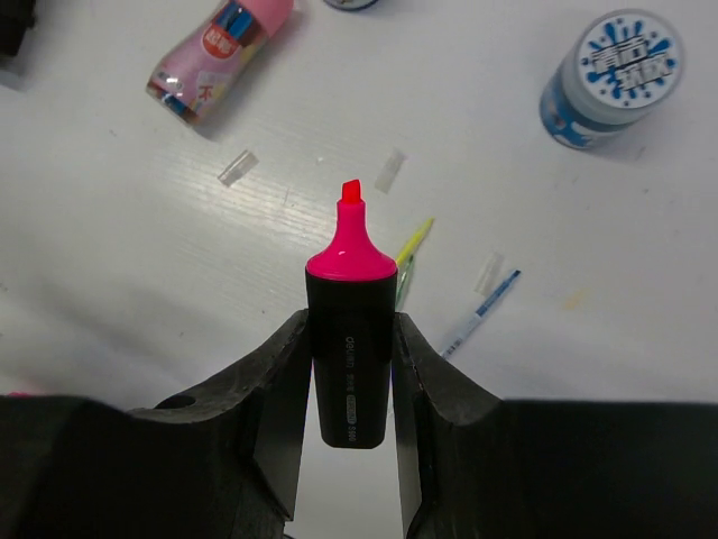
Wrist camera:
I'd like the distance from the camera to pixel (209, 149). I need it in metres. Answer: 0.355
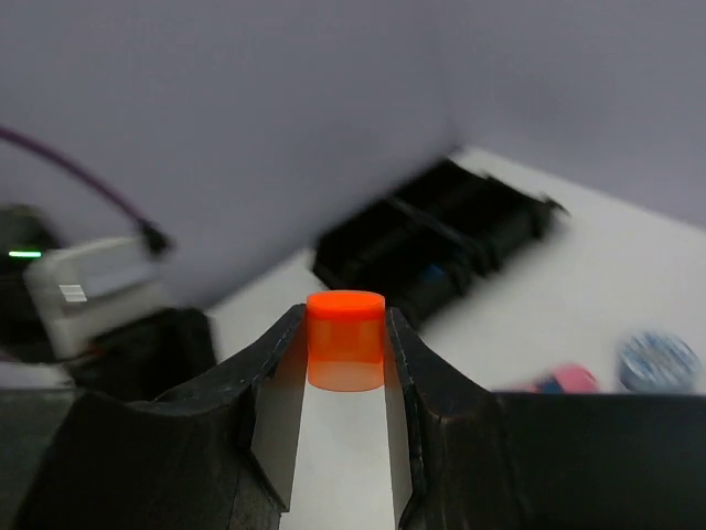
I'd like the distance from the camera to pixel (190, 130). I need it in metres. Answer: 0.695
